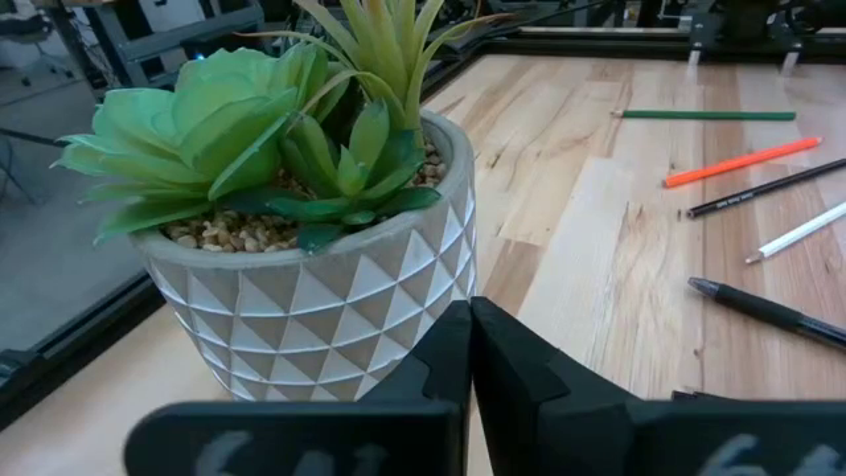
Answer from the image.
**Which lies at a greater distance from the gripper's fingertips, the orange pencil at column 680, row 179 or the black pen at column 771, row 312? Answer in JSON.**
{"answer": "orange pencil"}

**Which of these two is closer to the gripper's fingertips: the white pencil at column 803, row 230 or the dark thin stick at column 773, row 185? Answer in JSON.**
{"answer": "white pencil"}

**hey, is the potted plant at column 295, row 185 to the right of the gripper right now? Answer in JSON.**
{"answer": false}

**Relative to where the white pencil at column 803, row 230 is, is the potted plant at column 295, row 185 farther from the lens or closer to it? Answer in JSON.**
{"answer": "closer"}

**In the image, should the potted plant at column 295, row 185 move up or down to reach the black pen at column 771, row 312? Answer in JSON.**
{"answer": "down"}

